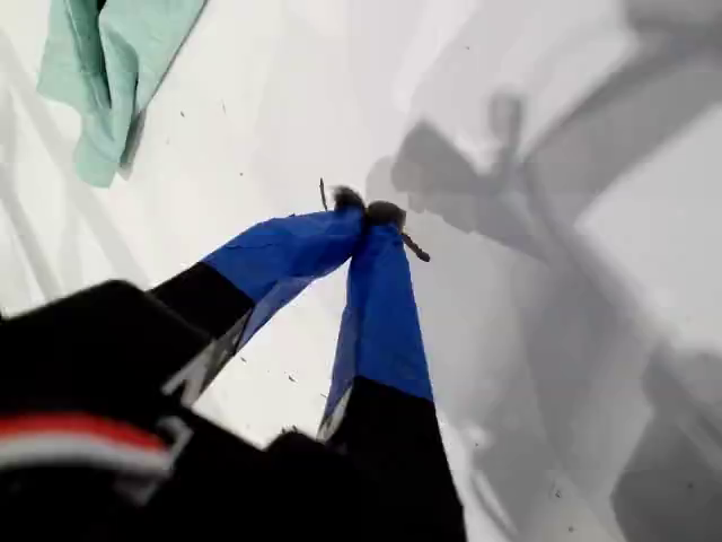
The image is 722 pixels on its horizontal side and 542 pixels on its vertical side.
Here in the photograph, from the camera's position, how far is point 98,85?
0.314m
